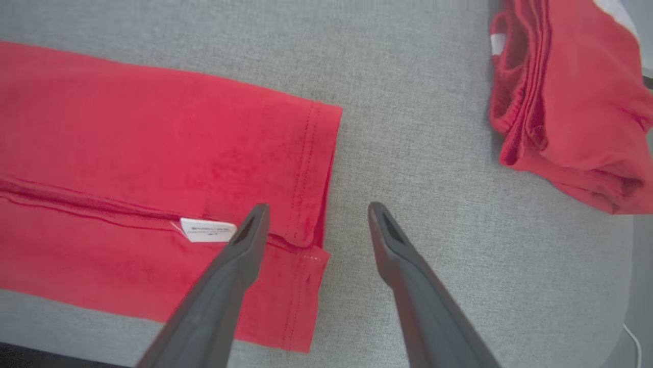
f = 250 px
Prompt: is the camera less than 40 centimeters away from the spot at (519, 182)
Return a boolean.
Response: true

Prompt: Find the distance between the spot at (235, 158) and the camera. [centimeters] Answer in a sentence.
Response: The spot at (235, 158) is at a depth of 15.7 centimeters.

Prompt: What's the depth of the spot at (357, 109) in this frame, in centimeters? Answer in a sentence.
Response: In camera coordinates, the spot at (357, 109) has a depth of 16.7 centimeters.

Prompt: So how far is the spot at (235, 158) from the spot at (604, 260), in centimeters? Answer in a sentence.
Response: The 3D distance between the spot at (235, 158) and the spot at (604, 260) comes to 29.6 centimeters.

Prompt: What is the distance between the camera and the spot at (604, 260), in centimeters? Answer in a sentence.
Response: The spot at (604, 260) has a depth from the camera of 19.1 centimeters.

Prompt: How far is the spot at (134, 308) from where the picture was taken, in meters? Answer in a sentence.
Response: From the viewpoint of this photo, the spot at (134, 308) is 0.154 meters away.

